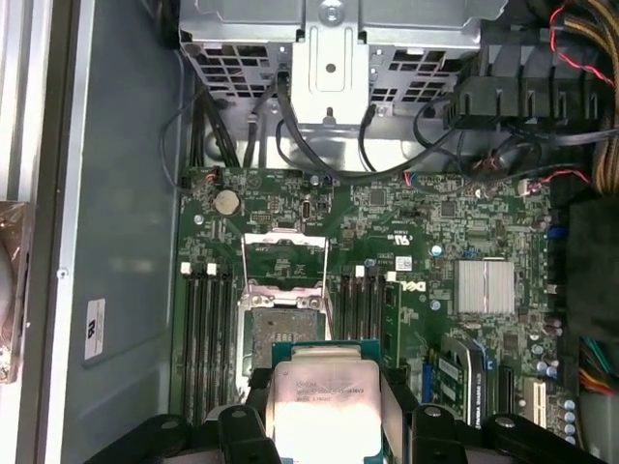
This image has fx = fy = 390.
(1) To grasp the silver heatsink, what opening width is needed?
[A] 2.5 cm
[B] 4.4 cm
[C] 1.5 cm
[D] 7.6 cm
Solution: [B]
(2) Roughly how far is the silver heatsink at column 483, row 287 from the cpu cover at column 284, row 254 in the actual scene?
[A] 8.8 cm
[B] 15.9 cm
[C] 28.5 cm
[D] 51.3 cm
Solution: [B]
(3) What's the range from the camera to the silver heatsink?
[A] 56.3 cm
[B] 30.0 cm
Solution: [B]
